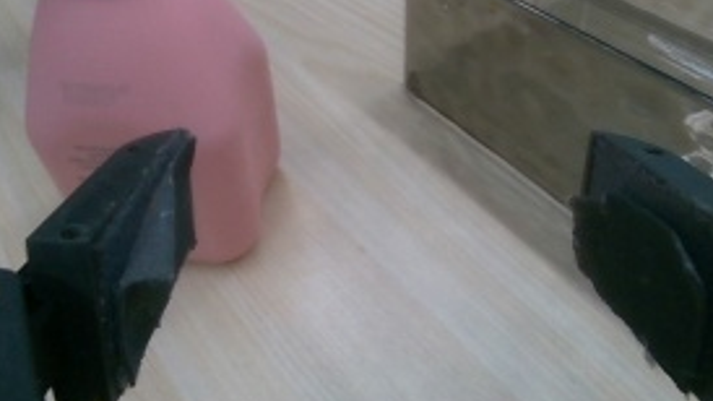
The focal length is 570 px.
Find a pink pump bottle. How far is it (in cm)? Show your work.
Position in the image: (147, 48)
Edge pixels: (33, 43), (254, 33)
Span in the image = √((254 - 33)² + (43 - 33)²) = 221 px
Actual span ≈ 6.5 cm
Depth = focal length · actual span / span in the image = 570 · 6.5 / 221 = 16.8 cm
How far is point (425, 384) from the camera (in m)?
0.178
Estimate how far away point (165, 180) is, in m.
0.084
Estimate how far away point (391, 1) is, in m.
0.338
